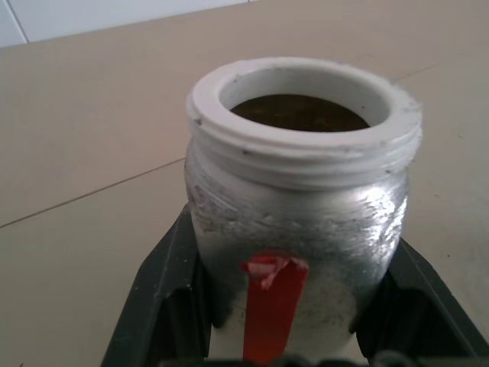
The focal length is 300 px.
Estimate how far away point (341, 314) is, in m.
0.062
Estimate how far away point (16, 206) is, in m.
0.186
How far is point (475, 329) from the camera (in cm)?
5.6
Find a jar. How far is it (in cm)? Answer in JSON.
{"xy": [319, 198], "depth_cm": 5.0}
